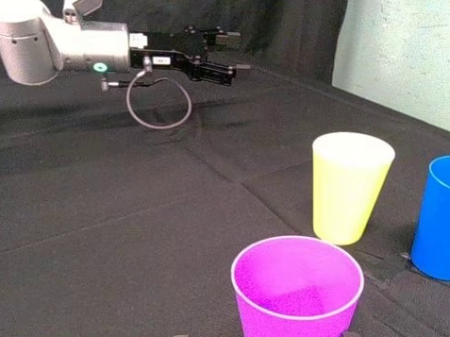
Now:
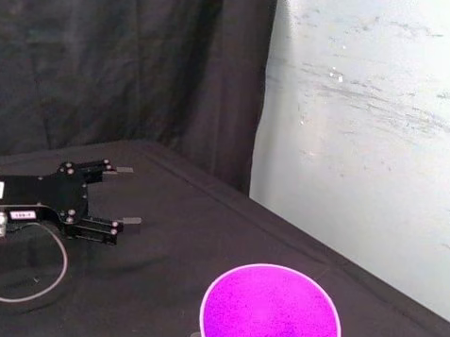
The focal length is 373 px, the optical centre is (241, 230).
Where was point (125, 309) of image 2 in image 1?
[235, 144]
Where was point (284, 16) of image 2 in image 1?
out of view
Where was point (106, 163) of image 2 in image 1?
[218, 29]
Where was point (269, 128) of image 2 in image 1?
[349, 38]
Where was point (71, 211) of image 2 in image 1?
[197, 56]
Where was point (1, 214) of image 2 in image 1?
[147, 58]
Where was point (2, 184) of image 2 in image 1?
[146, 37]
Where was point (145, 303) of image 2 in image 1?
[250, 141]
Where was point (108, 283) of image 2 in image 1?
[219, 131]
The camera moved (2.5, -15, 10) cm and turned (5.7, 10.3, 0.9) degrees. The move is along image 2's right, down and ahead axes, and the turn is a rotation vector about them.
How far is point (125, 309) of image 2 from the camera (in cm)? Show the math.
Same point in image 1: (235, 144)
Lens distortion: small
Corrected for the turn = (235, 144) rotated by (-5.7, -10.3, -0.9) degrees = (167, 182)
Disparity in y = 182 - 309 = -127 px
Pixels from centre = 182 - 230 = -48 px
Depth = (focal length · move down - pixels from centre · move ahead) / disparity = (373 · (-15) - (-48) · 10) / (-127) = (-5595 - (-480)) / (-127) = -5115 / (-127) = 40.3 cm
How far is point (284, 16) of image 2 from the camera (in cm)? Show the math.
Same point in image 1: out of view, so can't triangulate
Depth by eye ≈ 82.8 cm
